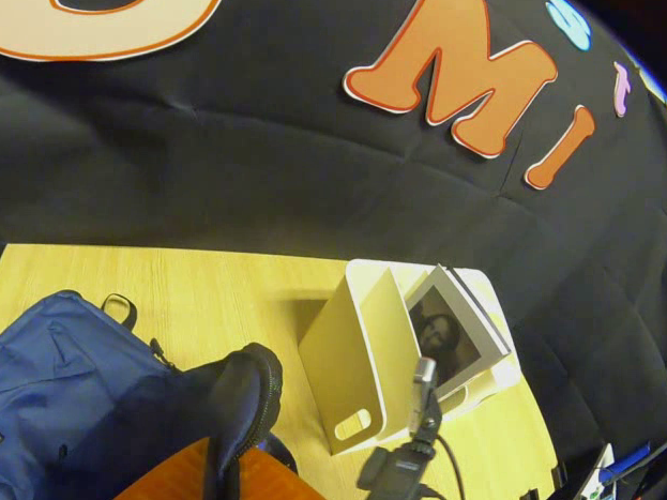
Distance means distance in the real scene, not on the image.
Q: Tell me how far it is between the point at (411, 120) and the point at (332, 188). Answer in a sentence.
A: The straight-line distance between the point at (411, 120) and the point at (332, 188) is 7.3 inches.
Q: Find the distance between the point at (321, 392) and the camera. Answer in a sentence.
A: The camera sees the point at (321, 392) at a depth of 18.4 inches.
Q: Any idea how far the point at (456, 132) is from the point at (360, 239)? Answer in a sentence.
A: The Euclidean distance from the point at (456, 132) to the point at (360, 239) measures 12.5 inches.
